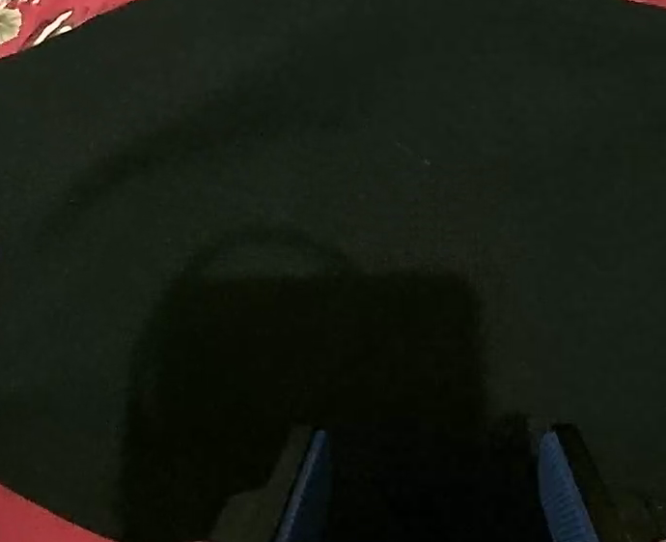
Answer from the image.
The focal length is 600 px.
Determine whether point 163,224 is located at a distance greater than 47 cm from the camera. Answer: No
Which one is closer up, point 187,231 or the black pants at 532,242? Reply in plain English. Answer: Looking at point 187,231 and the black pants at 532,242, the camera sits closer to the black pants at 532,242.
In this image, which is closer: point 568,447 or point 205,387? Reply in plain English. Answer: Between point 205,387 and point 568,447, the nearer to the camera turns out to be point 568,447.
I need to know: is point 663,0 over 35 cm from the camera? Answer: No
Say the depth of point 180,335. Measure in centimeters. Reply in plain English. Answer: Relative to the camera, point 180,335 sits at a depth of 18.7 cm.
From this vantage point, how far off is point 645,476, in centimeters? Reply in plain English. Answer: In this image, the depth of point 645,476 is roughly 12.9 cm.
